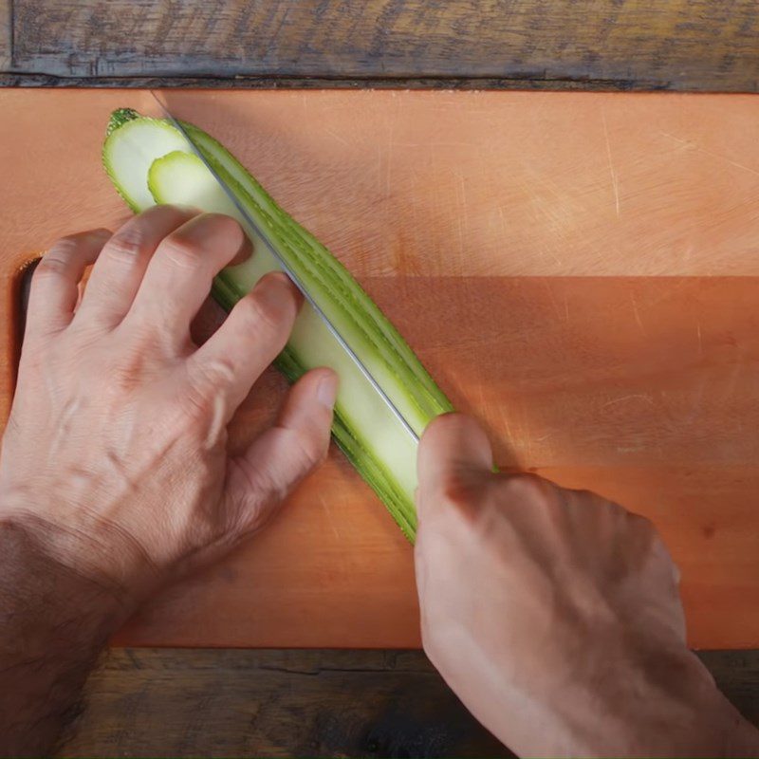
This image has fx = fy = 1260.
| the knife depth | 53.3 centimetres |
